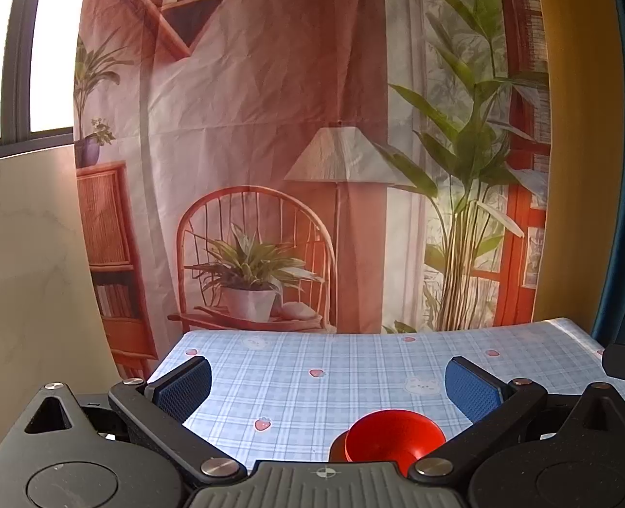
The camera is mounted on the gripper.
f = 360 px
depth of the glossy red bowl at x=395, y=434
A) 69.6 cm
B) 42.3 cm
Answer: B)
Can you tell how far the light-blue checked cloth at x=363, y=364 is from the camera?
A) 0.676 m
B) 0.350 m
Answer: A)
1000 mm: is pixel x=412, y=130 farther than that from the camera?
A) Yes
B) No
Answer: B)
